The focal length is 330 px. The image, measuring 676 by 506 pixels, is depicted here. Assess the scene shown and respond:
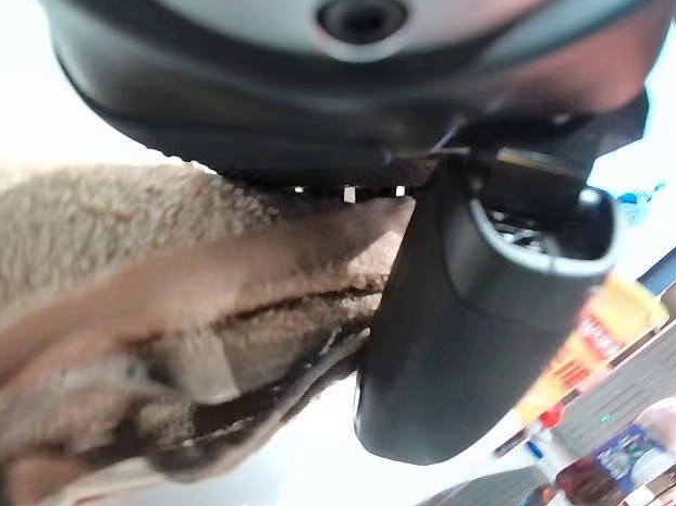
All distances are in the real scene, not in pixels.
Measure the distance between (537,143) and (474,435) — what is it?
0.064 m

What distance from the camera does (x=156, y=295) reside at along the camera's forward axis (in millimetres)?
81

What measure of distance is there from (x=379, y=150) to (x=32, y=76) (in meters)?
0.212

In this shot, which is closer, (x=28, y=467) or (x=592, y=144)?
(x=592, y=144)

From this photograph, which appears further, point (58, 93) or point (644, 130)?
point (58, 93)

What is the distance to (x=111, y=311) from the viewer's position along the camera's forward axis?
0.080 meters

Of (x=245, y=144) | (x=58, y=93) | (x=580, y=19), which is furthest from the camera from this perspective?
(x=58, y=93)

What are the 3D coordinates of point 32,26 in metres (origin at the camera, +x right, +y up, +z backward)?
(-0.154, 0.114, -0.177)

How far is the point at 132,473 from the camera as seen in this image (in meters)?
0.079

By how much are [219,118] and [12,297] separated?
63mm

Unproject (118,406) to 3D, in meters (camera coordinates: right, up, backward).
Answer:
(-0.053, -0.038, -0.082)

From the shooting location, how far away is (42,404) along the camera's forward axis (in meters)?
0.078

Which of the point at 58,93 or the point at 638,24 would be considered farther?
the point at 58,93

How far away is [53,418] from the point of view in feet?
0.256

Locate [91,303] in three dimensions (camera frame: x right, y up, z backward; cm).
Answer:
(-5.6, -1.2, -7.9)

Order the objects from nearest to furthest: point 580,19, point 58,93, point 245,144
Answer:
point 580,19 < point 245,144 < point 58,93

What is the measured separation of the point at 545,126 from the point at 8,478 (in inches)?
5.16

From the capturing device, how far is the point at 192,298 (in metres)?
0.080

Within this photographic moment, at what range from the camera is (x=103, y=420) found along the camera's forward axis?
0.080 meters

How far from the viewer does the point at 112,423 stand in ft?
0.264

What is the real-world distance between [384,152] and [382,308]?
0.112 ft

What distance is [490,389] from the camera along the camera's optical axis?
0.210 ft
